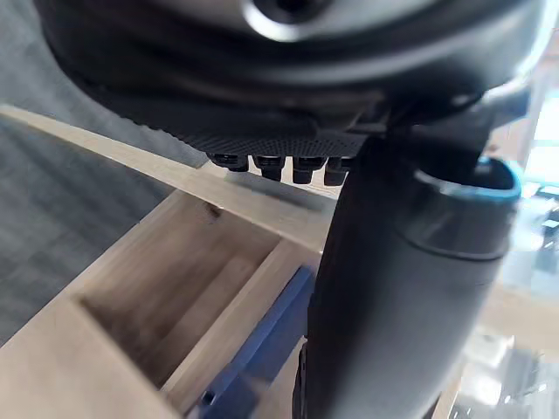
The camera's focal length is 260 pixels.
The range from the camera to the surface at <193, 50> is 4.0 cm.
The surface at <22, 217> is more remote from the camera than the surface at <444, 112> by 52.8 cm.
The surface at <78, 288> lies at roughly 66.0 cm from the camera.
